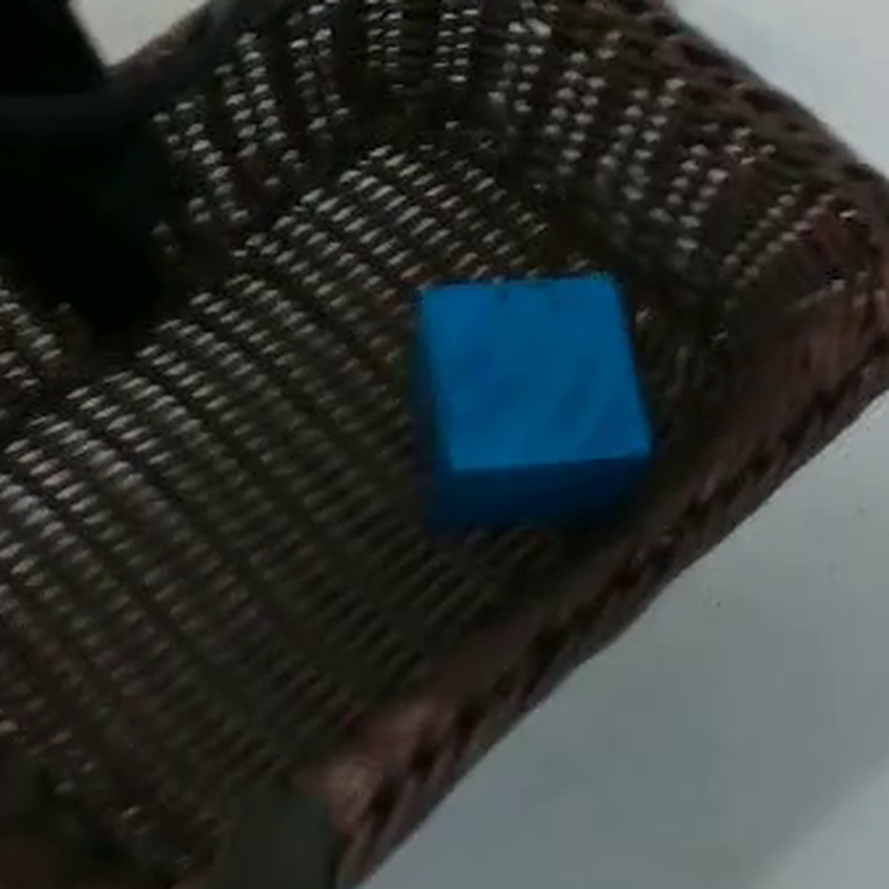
- Hey, how wide's the small blue cube seen at (534, 418) in millimeters? Use a full sentence.
- The span of the small blue cube seen at (534, 418) from edge to edge is 59 millimeters.
- How far off is the small blue cube seen at (534, 418) from whoever took this picture in millimeters? Use a full sentence.
- The distance from the camera to the small blue cube seen at (534, 418) is 425 millimeters.
